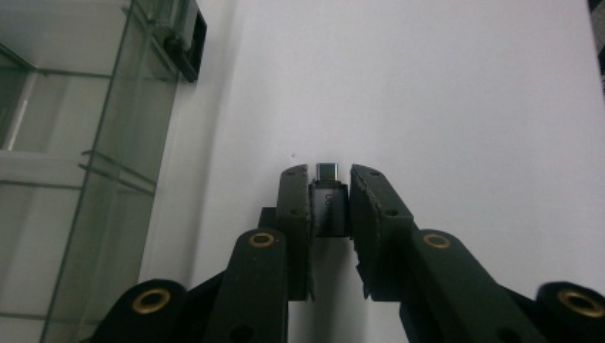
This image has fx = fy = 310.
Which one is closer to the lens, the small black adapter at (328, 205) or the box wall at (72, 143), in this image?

the small black adapter

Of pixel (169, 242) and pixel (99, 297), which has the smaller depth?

pixel (99, 297)

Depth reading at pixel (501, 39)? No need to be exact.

6 inches

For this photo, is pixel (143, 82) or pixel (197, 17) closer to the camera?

pixel (143, 82)

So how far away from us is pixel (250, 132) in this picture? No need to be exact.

5 inches

